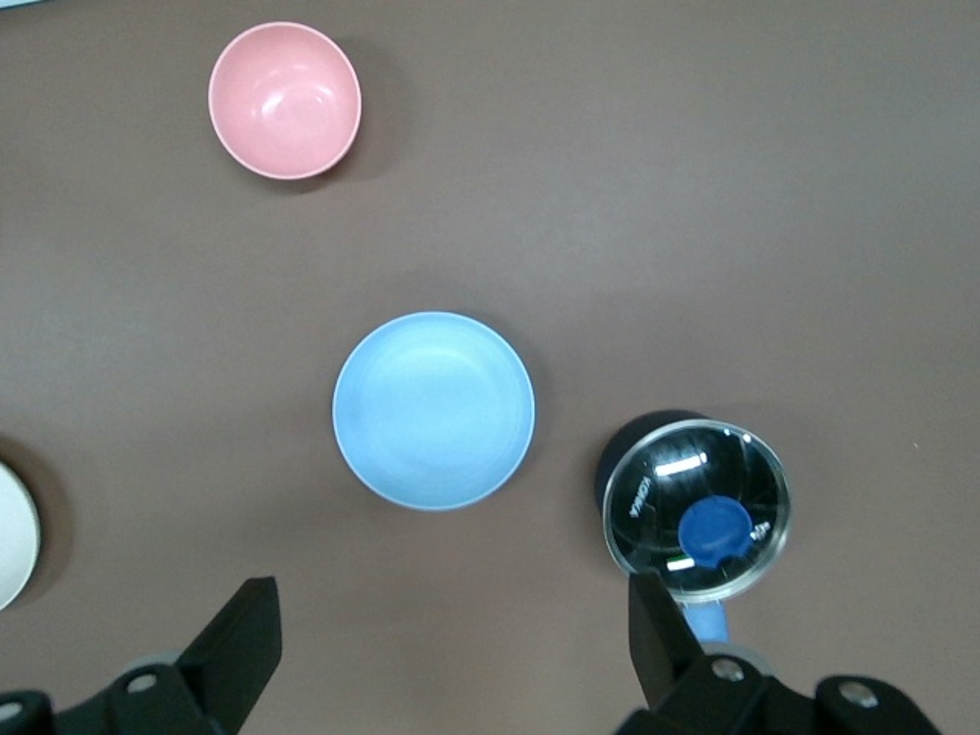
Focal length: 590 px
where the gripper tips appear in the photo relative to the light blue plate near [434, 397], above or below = Below.
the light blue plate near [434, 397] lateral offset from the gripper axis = Left by 5 cm.
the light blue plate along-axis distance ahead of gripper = 45 cm.
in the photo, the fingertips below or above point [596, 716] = Above.
